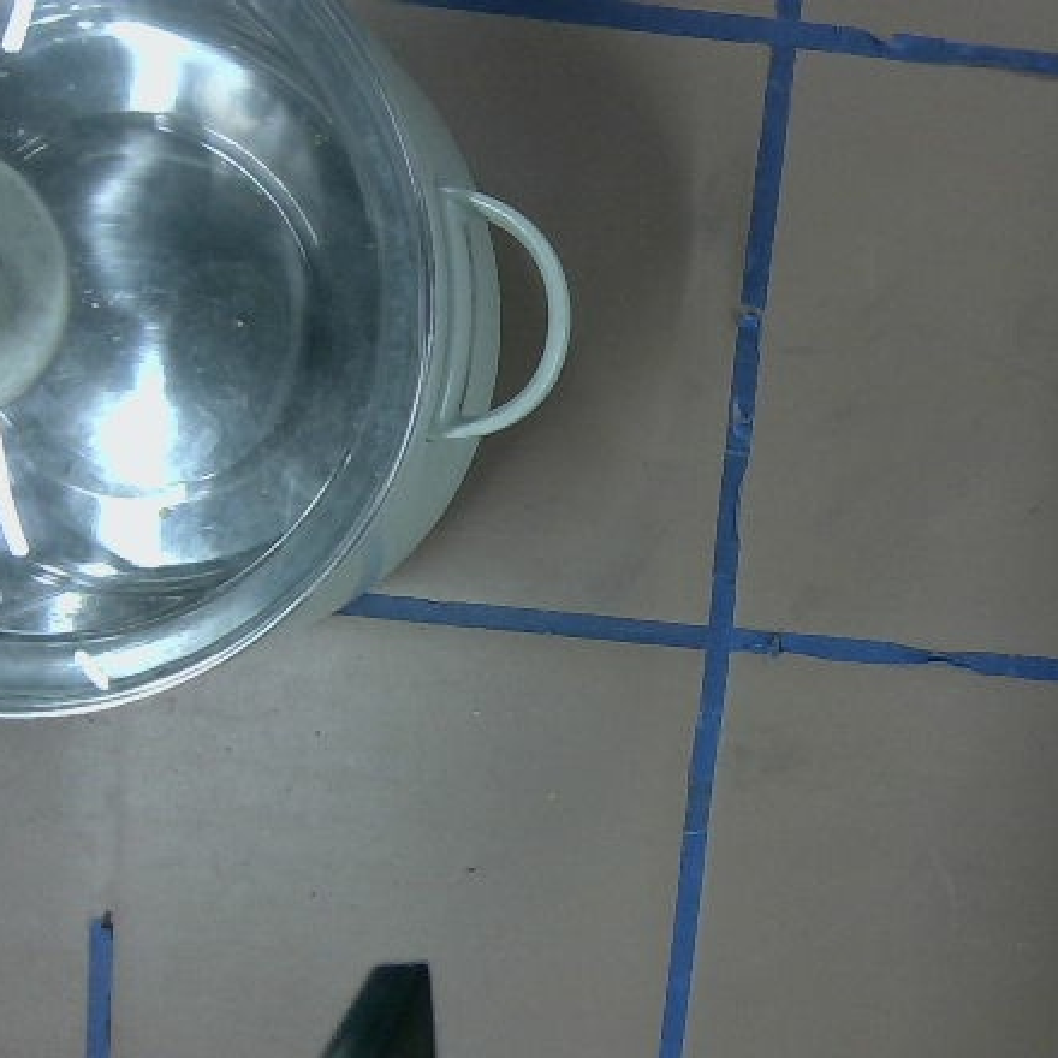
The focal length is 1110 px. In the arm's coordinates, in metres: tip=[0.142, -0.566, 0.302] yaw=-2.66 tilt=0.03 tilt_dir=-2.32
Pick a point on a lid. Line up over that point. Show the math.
Lid: at (174, 275)
Where the gripper would land: (696, 657)
Error right in the picture ~ -0.181 m
Error up in the picture ~ 0.148 m
Picture right, in the arm's axes = (cos(yaw), sin(yaw)) = (cos(-2.66), sin(-2.66)) = (-0.886, -0.463)
Picture up, in the arm's axes = (-sin(yaw), cos(yaw)) = (0.463, -0.886)
Move = error right * picture right + error up * picture up = -0.181 * (-0.886, -0.463) + 0.148 * (0.463, -0.886) = (0.229, -0.047) m
Goal = tip + move = (0.142, -0.566) + (0.229, -0.047) = (0.371, -0.613) m
Distance to move = sqrt(0.229**2 + (-0.047)**2) = 0.234 m
Already lined up (within 0.02 m)? 0.234 >= 0.02, so no
